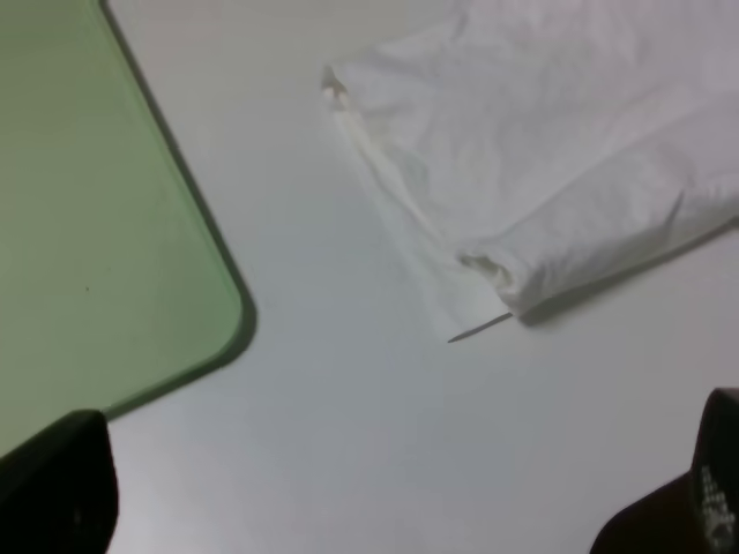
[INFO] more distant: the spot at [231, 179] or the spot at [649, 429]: the spot at [231, 179]
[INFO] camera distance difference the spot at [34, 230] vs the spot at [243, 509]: 77 mm
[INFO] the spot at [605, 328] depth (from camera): 437 mm
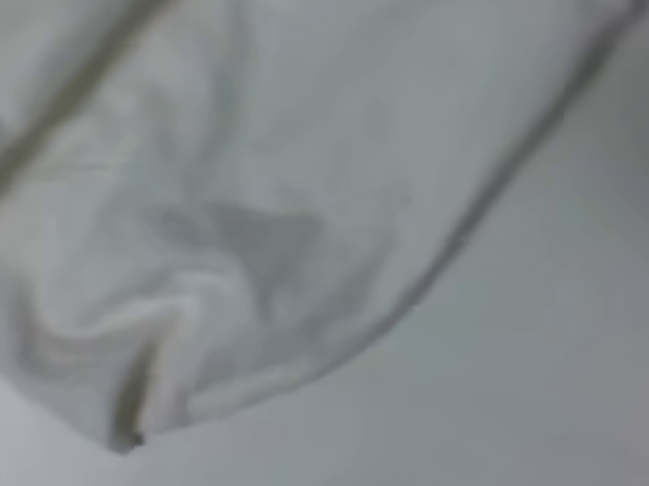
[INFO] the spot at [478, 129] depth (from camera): 403 mm
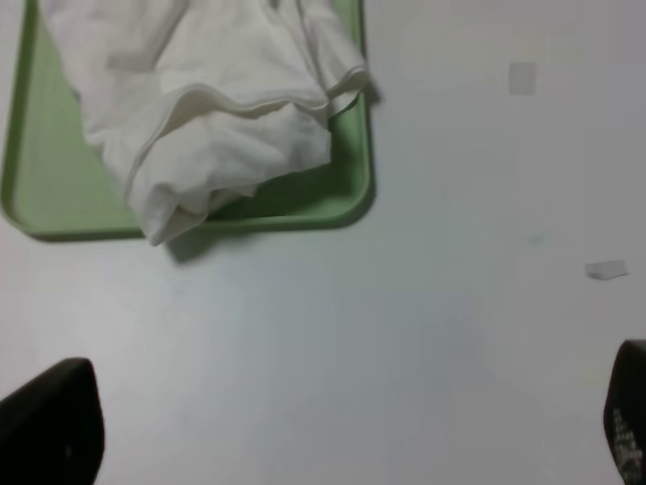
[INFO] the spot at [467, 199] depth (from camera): 449 mm
